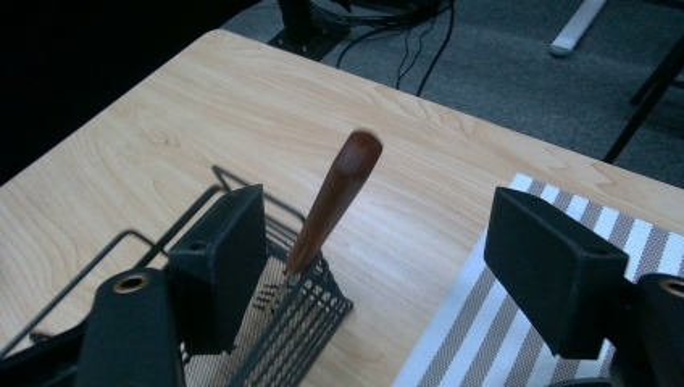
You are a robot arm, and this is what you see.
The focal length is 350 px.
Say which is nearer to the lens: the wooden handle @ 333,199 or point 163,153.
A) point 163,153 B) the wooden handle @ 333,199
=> B
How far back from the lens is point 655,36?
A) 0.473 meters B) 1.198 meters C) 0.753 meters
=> B
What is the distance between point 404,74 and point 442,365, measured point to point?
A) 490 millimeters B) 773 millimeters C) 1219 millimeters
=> C
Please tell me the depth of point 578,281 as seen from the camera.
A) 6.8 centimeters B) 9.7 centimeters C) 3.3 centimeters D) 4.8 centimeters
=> A
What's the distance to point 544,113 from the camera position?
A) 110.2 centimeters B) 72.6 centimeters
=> A
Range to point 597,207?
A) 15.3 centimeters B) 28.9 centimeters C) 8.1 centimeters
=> B
